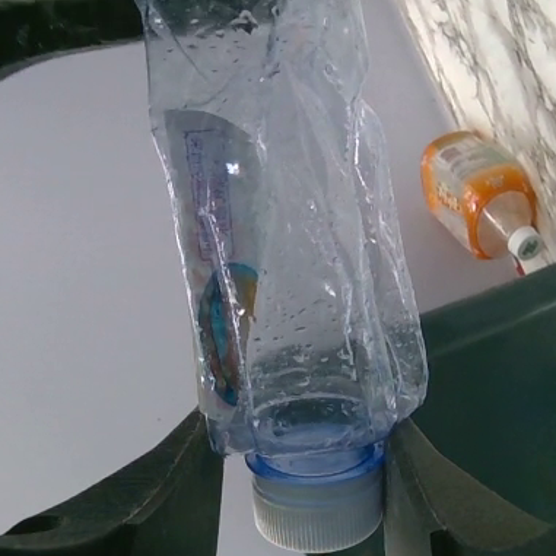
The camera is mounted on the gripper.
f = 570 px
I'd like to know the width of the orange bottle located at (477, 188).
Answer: The orange bottle located at (477, 188): about 111 millimeters.
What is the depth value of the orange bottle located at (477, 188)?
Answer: Around 582 millimeters.
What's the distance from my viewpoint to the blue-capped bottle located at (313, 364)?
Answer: Looks like 109 millimeters.
